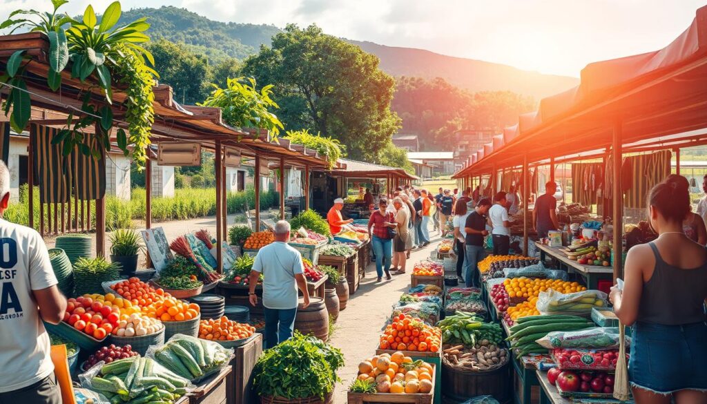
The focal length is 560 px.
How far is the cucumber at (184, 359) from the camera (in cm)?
421.5
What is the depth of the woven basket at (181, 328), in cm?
506.6
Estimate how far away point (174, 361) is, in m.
4.180
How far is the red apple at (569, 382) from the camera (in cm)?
394.7
